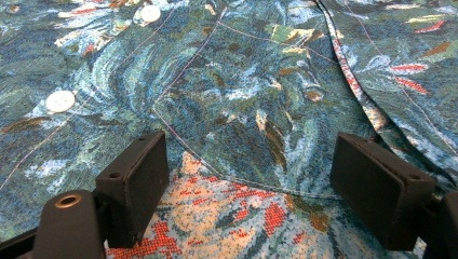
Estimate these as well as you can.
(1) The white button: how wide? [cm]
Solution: 1.9 cm.
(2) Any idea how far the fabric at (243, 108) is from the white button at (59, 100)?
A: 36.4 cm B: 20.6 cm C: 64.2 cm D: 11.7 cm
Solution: D
